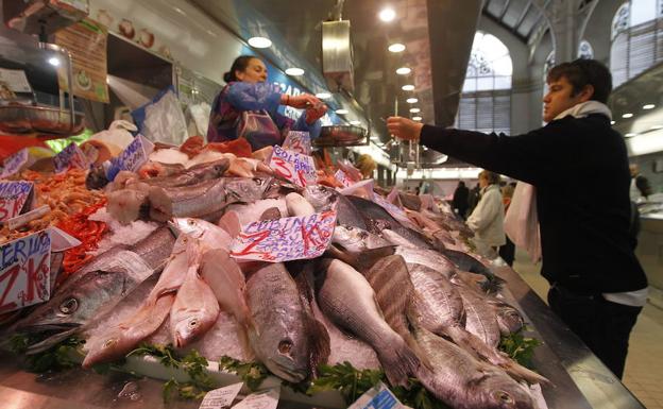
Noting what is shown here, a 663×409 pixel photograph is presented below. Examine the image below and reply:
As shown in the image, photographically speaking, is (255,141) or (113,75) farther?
(113,75)

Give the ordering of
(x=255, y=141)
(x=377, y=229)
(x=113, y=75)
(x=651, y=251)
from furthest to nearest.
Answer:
1. (x=651, y=251)
2. (x=113, y=75)
3. (x=255, y=141)
4. (x=377, y=229)

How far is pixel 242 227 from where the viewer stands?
167 centimetres

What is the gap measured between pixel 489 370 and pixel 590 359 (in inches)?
26.8

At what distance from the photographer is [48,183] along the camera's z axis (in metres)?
2.42

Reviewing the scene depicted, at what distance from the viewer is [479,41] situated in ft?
103

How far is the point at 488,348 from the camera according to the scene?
119 cm

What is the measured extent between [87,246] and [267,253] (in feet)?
2.81

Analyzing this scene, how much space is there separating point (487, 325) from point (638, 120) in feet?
28.5

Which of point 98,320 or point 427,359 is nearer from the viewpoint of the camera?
point 427,359

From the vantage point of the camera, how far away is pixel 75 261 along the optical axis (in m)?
1.65

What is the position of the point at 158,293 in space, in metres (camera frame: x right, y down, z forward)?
(-0.57, 0.30, 1.38)

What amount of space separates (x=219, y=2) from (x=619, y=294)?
4849 millimetres

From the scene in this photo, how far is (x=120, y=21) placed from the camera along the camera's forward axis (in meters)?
3.93

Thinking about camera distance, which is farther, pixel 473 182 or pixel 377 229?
pixel 473 182

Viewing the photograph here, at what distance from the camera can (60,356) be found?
1226mm

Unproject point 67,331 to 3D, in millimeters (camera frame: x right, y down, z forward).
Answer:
(-809, 390, 1266)

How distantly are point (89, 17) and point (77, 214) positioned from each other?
8.22 feet

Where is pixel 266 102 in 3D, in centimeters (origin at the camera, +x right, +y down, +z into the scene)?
(-48, -75, 304)

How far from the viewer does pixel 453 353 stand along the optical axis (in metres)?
1.10

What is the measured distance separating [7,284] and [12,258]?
88 millimetres

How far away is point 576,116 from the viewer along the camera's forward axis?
2.35 m

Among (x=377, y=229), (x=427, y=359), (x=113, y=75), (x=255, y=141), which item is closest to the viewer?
(x=427, y=359)
